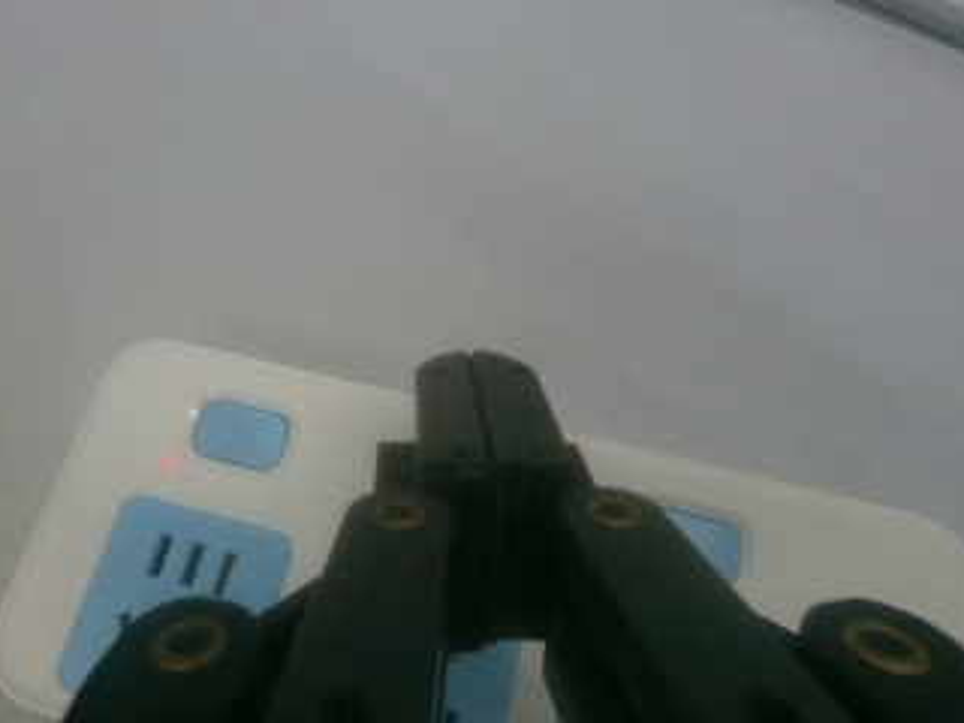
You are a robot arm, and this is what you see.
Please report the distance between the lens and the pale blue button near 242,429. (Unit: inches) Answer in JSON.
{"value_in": 5}
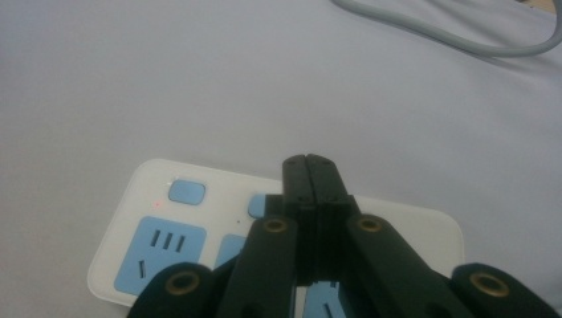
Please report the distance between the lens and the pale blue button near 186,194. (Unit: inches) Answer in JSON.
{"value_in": 6}
